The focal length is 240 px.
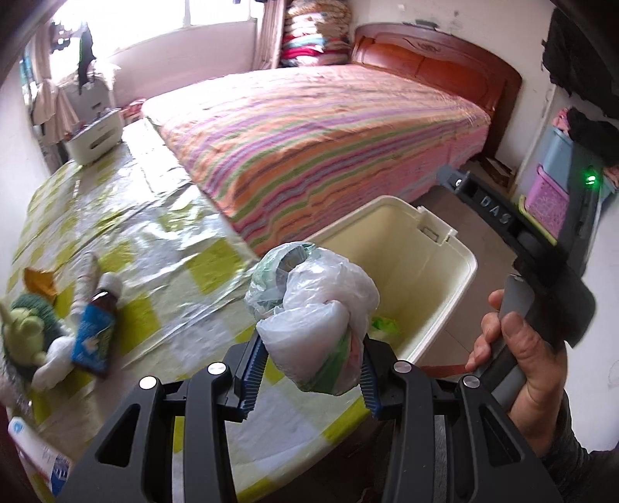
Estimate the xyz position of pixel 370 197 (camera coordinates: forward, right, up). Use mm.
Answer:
(631, 171, 183)

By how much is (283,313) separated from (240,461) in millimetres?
145

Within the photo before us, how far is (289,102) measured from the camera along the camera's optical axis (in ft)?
1.991

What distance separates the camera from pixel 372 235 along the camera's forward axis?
0.334 metres

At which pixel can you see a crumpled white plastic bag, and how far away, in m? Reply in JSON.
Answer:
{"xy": [315, 310], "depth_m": 0.090}

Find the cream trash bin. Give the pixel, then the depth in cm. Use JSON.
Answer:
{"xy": [455, 255], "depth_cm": 27.6}

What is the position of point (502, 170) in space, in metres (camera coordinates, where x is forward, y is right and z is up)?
(1.328, 1.549, 0.744)

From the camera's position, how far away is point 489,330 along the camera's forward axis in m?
0.131

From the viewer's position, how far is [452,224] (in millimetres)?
1023

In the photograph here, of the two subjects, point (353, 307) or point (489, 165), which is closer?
point (353, 307)

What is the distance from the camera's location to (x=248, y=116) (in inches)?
20.12

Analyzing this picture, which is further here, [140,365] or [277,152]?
[277,152]

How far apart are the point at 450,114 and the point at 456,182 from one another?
1.107 meters

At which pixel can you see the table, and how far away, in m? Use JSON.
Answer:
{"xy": [163, 248], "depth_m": 0.254}

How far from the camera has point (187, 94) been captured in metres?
0.829

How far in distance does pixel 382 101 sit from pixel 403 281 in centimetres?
76.6

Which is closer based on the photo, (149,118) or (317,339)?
(317,339)

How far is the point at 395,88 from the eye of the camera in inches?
40.78

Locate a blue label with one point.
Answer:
(95, 333)

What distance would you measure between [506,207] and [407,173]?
0.696 meters

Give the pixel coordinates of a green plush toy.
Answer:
[31,337]

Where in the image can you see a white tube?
(87, 283)

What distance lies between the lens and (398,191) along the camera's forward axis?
29.02 inches
